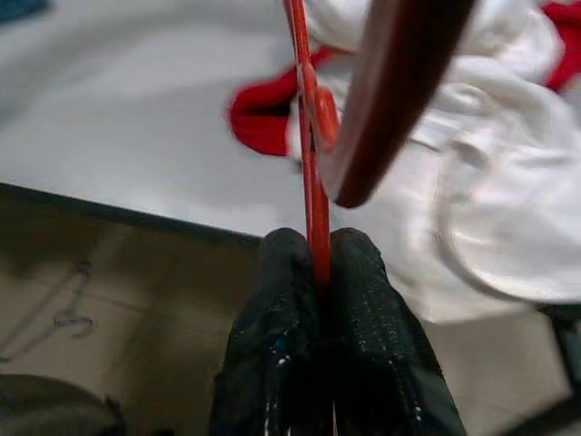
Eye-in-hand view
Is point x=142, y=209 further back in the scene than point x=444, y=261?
yes
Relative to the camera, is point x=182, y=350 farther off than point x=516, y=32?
yes
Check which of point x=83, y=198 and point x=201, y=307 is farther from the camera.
point x=201, y=307
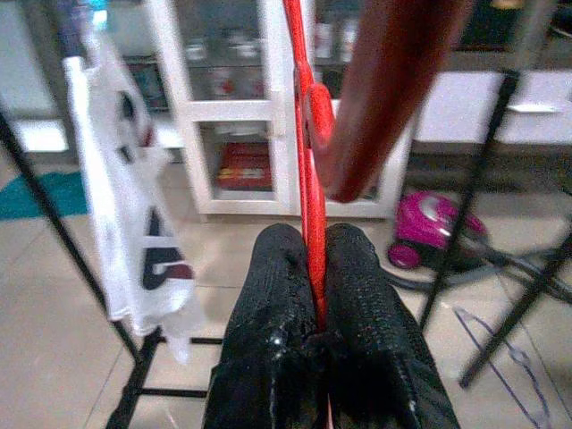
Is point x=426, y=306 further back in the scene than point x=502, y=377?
no
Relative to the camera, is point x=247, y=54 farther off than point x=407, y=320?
yes
